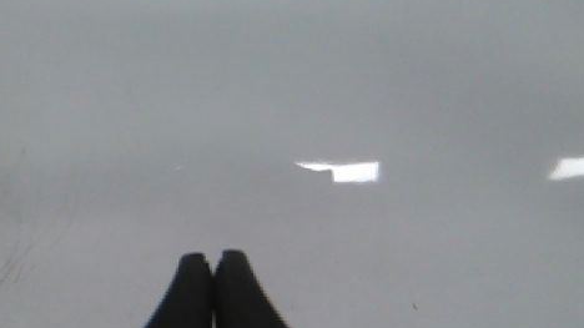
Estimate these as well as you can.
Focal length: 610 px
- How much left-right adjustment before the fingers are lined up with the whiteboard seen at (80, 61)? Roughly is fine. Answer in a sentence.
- That's 6 cm left.
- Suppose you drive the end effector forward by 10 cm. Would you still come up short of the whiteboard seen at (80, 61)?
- yes
